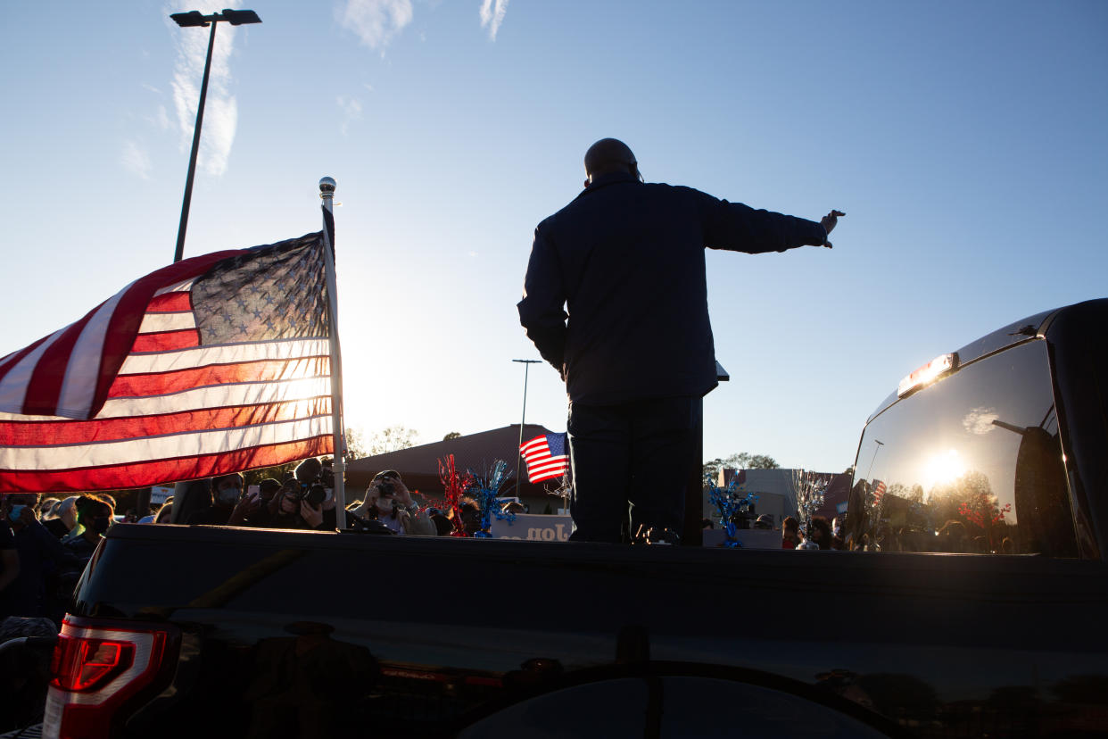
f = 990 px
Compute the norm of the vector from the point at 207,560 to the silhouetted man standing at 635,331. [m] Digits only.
1.933

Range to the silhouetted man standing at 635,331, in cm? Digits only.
407.3

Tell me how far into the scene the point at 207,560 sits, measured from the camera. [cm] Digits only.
288.2

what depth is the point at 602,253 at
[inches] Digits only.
165.4

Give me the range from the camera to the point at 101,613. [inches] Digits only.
111.2

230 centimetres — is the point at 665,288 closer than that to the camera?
no

